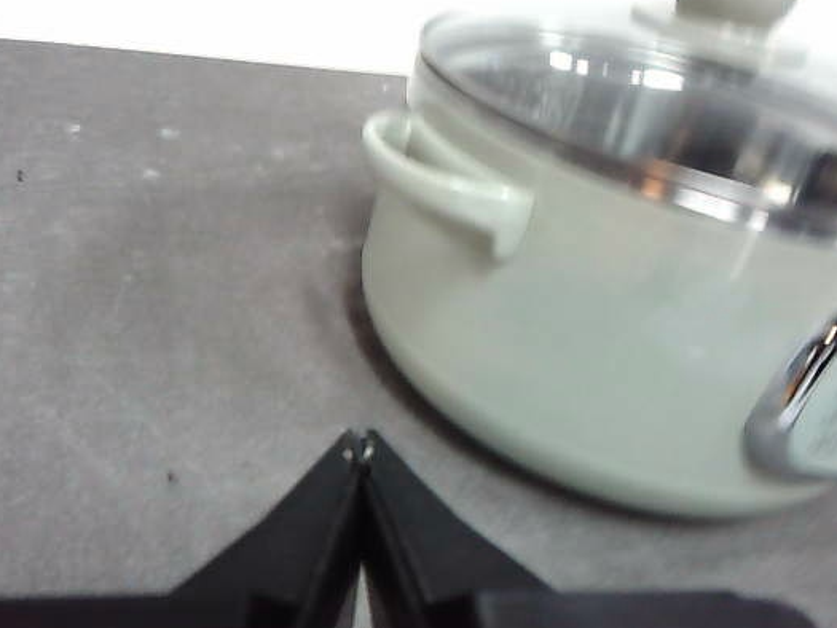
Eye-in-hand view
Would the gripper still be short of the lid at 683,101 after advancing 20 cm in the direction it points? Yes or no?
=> yes
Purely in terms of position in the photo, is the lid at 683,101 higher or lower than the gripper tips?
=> In the photo, the lid at 683,101 appears higher than the gripper tips.
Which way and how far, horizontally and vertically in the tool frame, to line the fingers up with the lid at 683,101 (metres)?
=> Move the gripper 0.177 m right and 0.039 m up.
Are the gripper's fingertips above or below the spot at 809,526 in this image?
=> The gripper's fingertips appear above the spot at 809,526 in the image.
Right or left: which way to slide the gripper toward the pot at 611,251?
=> Right for the pot at 611,251.
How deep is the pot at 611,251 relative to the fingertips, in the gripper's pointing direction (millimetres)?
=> Roughly 106 mm.
